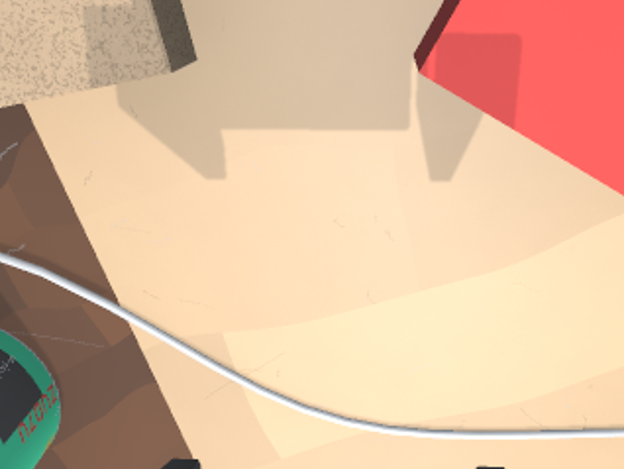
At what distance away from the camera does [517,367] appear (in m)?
0.251

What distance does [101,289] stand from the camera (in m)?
0.258

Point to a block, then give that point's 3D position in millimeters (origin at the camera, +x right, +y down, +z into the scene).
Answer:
(613, 83), at (75, -37, 177)

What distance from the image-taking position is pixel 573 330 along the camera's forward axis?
244mm

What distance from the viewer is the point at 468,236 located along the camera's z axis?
236 millimetres

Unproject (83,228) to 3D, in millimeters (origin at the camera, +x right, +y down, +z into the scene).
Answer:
(-76, -1, 251)

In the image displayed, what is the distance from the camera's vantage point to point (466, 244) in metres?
0.237

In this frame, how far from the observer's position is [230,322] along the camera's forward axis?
0.255 meters

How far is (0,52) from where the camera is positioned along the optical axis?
0.658ft

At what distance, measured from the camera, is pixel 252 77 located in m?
0.226
